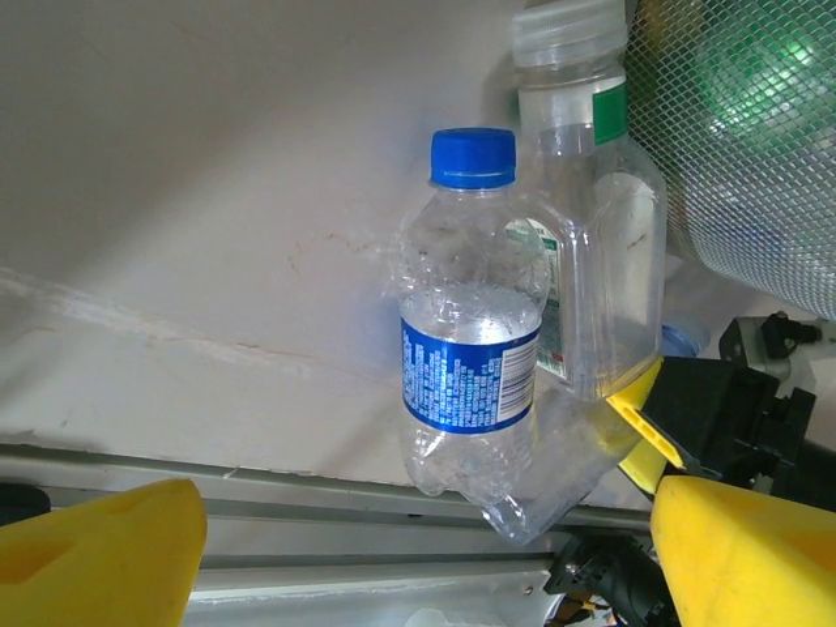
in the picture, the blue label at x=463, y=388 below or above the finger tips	Above.
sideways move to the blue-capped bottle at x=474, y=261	Right by 2 cm.
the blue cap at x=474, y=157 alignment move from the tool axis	Right by 2 cm, up by 4 cm.
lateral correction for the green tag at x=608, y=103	Right by 7 cm.
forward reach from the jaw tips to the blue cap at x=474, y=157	12 cm.
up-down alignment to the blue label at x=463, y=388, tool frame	Down by 4 cm.
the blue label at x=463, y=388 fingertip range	10 cm.
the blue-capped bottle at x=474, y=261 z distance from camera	20 cm.
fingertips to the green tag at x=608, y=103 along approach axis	13 cm.
